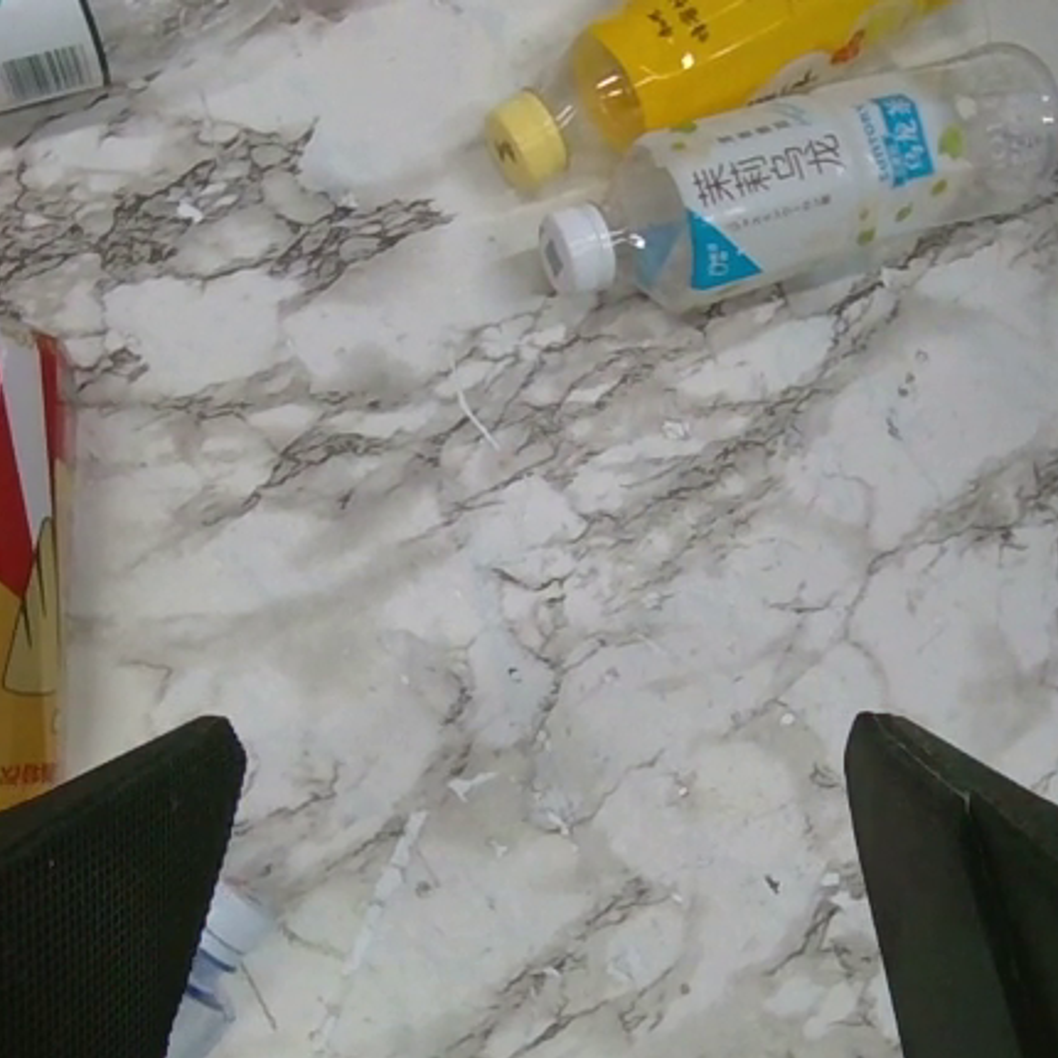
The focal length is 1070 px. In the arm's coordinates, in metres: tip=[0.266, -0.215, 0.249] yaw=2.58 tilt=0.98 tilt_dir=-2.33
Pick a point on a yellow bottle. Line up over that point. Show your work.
Yellow bottle: pixel (680, 60)
Where the gripper would land: (369, 707)
Error right in the image ≈ 0.099 m
Error up in the image ≈ 0.228 m
Image right, in the arm's axes = (cos(yaw), sin(yaw)) = (cos(2.58), sin(2.58)) = (-0.846, 0.533)
Image up, in the arm's axes = (-sin(yaw), cos(yaw)) = (-0.533, -0.846)
Move = error right × image right + error up × image up = 0.099 × (-0.846, 0.533) + 0.228 × (-0.533, -0.846) = (-0.205, -0.140) m
Target = tip + move = (0.266, -0.215) + (-0.205, -0.140) = (0.061, -0.355) m
Length of the move = √((-0.205)² + (-0.140)²) = 0.248 m
Lined up before the move (within 0.02 m)? 0.248 ≥ 0.02, so no
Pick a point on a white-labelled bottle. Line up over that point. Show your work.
White-labelled bottle: pixel (781, 185)
Where the gripper would land: (369, 707)
Error right in the image ≈ 0.132 m
Error up in the image ≈ 0.181 m
Image right, in the arm's axes = (cos(yaw), sin(yaw)) = (cos(2.58), sin(2.58)) = (-0.846, 0.533)
Image up, in the arm's axes = (-sin(yaw), cos(yaw)) = (-0.533, -0.846)
Move = error right × image right + error up × image up = 0.132 × (-0.846, 0.533) + 0.181 × (-0.533, -0.846) = (-0.208, -0.083) m
Target = tip + move = (0.266, -0.215) + (-0.208, -0.083) = (0.058, -0.298) m
Length of the move = √((-0.208)² + (-0.083)²) = 0.224 m
Lined up before the move (within 0.02 m)? 0.224 ≥ 0.02, so no
